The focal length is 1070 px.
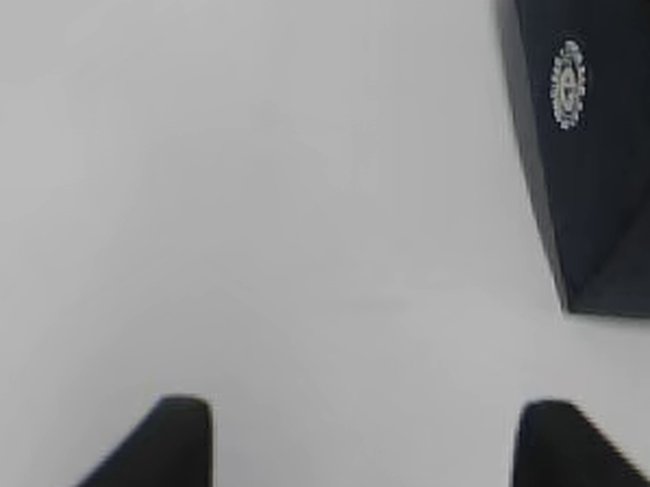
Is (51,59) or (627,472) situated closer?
(627,472)

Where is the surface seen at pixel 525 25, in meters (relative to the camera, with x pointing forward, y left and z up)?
(0.481, -0.091, 0.100)

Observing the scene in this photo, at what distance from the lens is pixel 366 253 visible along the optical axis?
43.6 cm

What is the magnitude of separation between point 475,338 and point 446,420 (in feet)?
0.12

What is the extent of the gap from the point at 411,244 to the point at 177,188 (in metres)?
0.10

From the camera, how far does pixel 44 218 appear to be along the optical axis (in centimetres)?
44.5

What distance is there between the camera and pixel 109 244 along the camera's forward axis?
1.436ft

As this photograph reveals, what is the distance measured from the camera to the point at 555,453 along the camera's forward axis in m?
0.10

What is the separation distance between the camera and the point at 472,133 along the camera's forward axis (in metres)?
0.47

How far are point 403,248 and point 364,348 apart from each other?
0.162 ft

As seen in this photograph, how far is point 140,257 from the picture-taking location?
0.43 metres

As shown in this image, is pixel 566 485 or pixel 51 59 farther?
pixel 51 59

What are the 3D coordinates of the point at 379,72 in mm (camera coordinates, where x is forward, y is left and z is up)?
(495, -25, 80)

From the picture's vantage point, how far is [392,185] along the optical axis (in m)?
0.46

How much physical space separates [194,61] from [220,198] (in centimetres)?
8.3

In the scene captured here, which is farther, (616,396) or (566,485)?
(616,396)

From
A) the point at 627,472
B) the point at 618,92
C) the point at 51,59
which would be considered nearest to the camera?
the point at 627,472

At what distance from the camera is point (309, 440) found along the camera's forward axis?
0.39 m

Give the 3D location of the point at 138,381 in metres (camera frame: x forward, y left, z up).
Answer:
(0.402, 0.069, -0.051)

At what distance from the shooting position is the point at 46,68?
1.623 feet

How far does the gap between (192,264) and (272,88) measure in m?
0.10

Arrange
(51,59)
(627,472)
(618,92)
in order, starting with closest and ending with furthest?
(627,472)
(618,92)
(51,59)

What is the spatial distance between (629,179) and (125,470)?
0.963 feet
